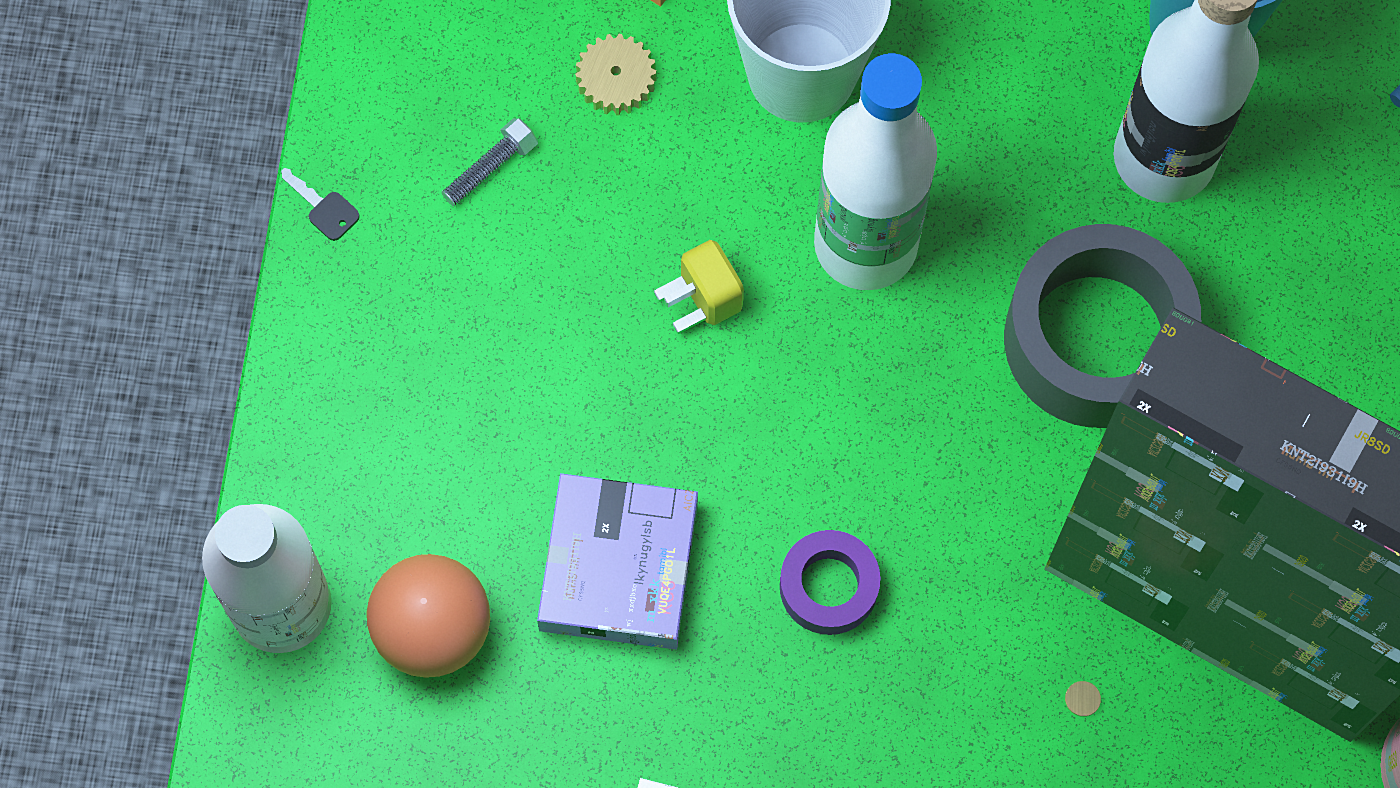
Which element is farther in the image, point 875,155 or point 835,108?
point 835,108

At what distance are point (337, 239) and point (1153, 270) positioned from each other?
0.46 meters

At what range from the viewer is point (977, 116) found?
71.50 inches

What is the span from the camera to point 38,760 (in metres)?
2.57

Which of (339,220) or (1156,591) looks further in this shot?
(339,220)

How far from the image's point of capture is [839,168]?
1647mm

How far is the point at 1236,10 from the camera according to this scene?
158.5 centimetres

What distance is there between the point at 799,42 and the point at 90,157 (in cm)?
108.6

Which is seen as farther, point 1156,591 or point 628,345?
point 628,345

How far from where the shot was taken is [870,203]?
1.65 m

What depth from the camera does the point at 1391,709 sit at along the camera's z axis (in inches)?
67.37

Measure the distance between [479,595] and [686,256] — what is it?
0.23 m

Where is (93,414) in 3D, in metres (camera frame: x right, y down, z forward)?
(-0.518, 0.017, 2.664)

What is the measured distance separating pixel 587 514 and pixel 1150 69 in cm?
38.9

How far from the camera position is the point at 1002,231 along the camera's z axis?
5.887 ft

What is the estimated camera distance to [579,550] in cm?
170.9

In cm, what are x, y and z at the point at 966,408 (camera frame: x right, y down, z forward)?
(15.0, 0.8, 176.2)
